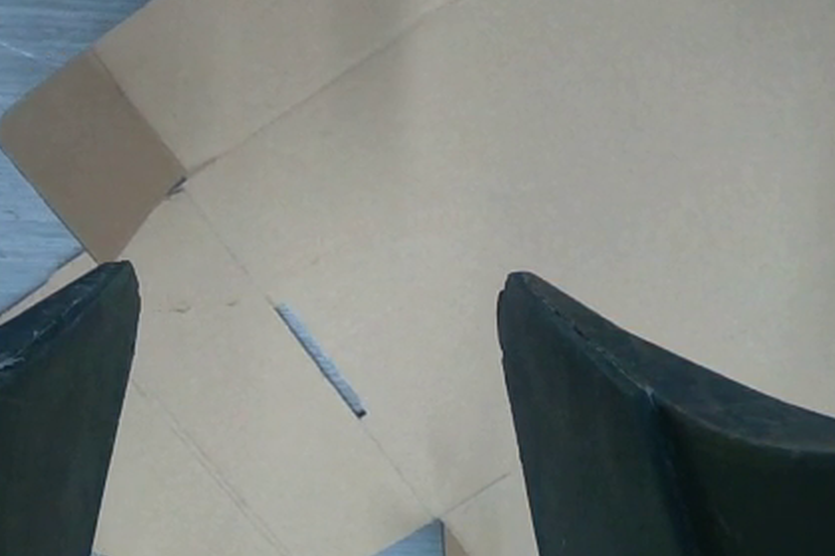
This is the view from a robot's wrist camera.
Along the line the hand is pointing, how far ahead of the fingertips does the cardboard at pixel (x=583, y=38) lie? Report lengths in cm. 13.9 cm.
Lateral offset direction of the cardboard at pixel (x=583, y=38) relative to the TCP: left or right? Right.
